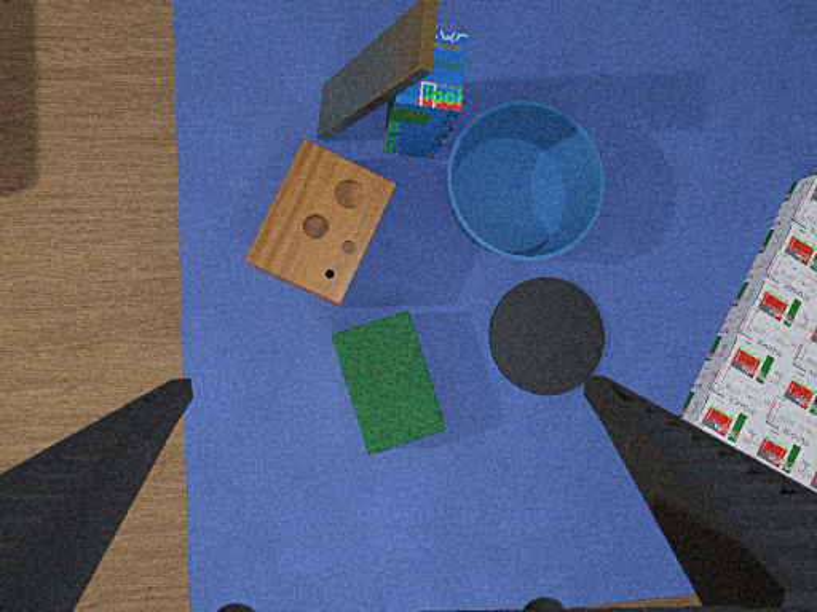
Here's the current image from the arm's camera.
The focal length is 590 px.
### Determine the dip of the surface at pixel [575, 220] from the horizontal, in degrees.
78

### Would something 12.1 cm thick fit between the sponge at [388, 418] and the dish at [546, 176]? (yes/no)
No.

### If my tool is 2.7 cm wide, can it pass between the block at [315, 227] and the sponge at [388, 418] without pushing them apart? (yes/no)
No.

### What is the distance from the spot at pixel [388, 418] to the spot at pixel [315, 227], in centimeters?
14.4

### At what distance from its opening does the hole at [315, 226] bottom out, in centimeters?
1.3

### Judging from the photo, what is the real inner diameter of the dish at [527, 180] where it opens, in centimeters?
11.1

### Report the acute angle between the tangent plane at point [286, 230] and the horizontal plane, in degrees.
0

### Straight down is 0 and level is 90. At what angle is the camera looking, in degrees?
8

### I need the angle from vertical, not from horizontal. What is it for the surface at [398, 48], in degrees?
24

